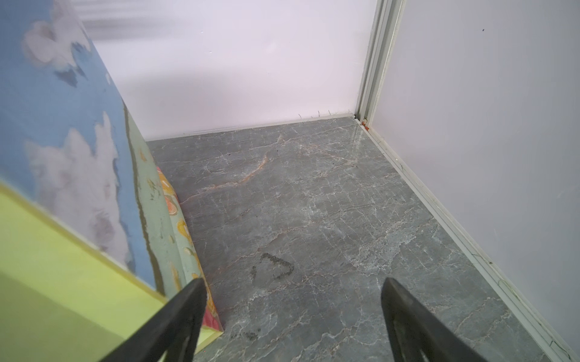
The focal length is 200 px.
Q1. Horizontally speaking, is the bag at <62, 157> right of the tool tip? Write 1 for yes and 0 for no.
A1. 0

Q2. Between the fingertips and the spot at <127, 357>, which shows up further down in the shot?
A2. the spot at <127, 357>

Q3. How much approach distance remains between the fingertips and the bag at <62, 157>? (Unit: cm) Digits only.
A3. 1.6

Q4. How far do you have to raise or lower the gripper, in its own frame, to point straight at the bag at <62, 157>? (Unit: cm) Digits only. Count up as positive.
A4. 5.6

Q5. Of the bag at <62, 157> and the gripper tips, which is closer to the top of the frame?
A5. the bag at <62, 157>

